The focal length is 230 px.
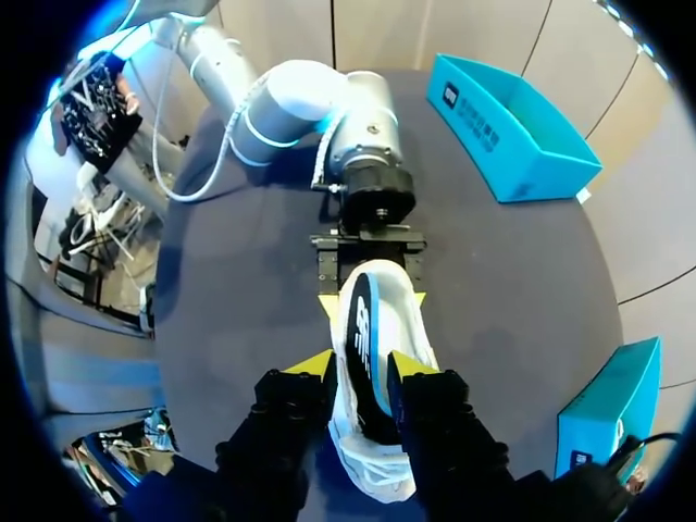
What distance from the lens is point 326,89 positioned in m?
0.221

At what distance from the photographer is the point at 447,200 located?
0.350 m

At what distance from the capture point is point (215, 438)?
0.211m

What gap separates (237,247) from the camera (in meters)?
0.312

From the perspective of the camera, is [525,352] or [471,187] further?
[471,187]

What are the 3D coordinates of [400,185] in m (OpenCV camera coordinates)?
(0.033, -0.073, 0.193)

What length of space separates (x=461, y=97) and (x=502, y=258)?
0.335 meters

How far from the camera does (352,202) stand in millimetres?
204

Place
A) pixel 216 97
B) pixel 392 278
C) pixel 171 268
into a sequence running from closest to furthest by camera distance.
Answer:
pixel 392 278 → pixel 216 97 → pixel 171 268

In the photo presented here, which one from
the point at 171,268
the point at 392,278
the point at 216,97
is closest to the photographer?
the point at 392,278

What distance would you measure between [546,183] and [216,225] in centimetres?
59.2

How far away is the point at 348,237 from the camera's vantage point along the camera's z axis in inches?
9.90

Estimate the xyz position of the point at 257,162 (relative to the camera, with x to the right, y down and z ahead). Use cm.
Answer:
(-16.6, -16.4, 30.4)

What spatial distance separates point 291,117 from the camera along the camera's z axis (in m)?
0.224

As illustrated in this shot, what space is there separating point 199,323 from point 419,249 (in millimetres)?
326

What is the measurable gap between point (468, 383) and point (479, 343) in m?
0.058

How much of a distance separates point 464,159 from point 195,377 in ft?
1.993

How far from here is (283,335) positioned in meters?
0.273

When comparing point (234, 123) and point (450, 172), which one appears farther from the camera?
point (450, 172)

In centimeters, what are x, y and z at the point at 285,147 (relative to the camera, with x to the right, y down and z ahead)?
(-11.3, -17.4, 28.6)

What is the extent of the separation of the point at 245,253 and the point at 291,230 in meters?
0.080

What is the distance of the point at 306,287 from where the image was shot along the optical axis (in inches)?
11.61

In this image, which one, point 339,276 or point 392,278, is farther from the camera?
point 339,276
